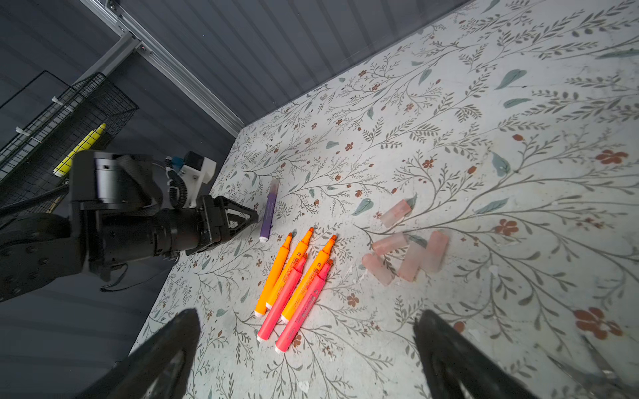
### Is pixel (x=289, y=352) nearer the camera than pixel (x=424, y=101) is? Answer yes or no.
yes

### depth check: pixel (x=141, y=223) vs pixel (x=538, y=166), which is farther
pixel (x=141, y=223)

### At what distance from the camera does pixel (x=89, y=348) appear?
50.6 centimeters

